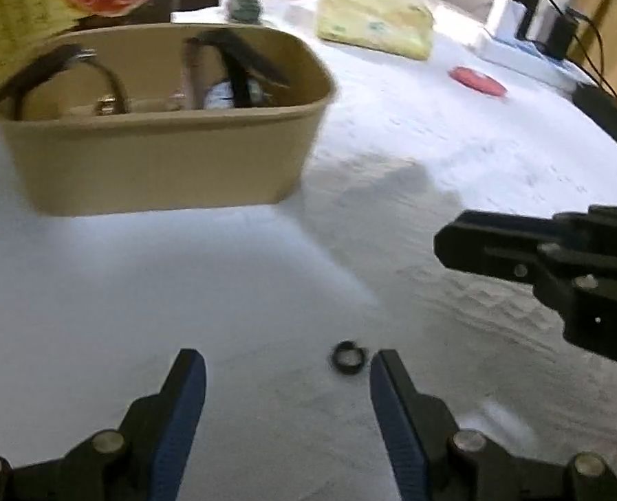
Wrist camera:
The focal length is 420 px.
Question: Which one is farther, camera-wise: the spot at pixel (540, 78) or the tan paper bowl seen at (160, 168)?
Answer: spot at pixel (540, 78)

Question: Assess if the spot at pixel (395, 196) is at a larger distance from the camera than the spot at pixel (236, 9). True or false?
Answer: False

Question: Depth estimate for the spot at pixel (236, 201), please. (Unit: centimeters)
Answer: 19.8

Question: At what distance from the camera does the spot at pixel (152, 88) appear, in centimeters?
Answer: 24.3

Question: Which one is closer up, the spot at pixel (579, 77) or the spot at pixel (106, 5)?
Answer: spot at pixel (106, 5)

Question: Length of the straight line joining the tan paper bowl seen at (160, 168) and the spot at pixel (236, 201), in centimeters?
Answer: 4.2

